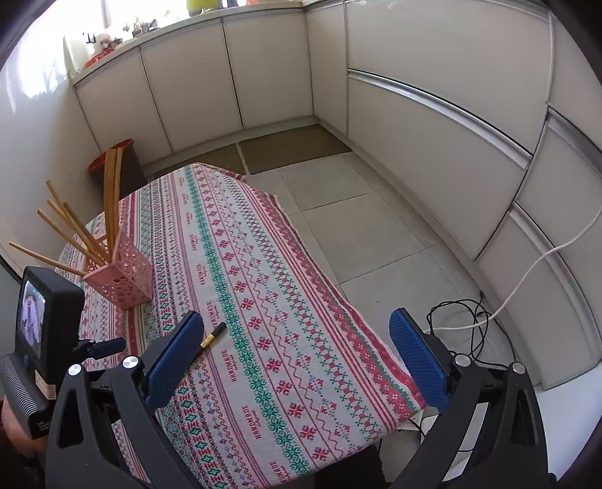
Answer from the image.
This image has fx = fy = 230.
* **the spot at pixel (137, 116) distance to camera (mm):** 808
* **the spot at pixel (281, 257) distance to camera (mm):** 323
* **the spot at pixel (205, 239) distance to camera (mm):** 361
